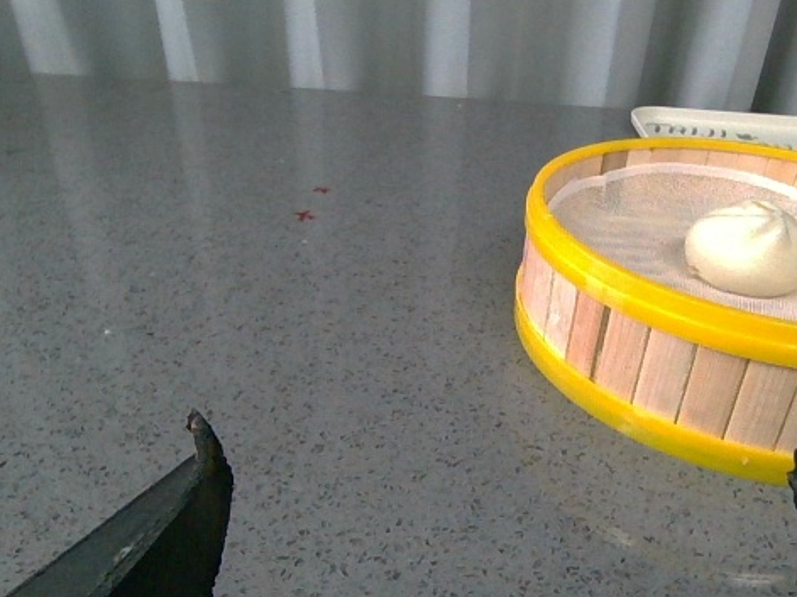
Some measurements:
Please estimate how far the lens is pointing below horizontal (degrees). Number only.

30

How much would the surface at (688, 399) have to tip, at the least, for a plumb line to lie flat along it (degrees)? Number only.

1

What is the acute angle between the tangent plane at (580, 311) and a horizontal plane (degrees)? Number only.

88

